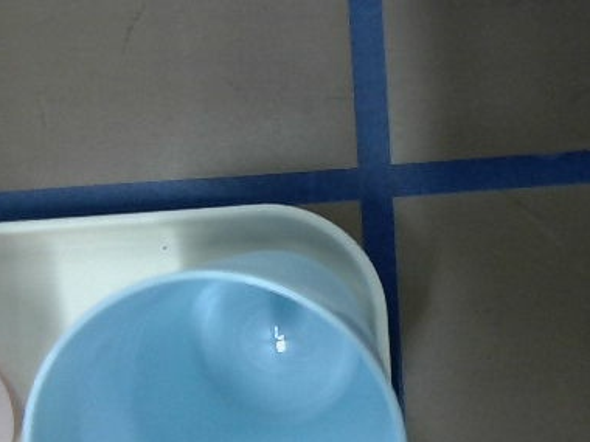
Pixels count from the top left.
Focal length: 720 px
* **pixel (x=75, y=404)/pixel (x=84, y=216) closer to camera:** Pixel (x=75, y=404).
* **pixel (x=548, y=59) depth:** 21 centimeters.
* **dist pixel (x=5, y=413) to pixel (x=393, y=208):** 14 centimeters.
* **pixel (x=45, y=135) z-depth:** 23 centimeters.
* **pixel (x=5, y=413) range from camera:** 23 centimeters.
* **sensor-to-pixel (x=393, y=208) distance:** 22 centimeters.
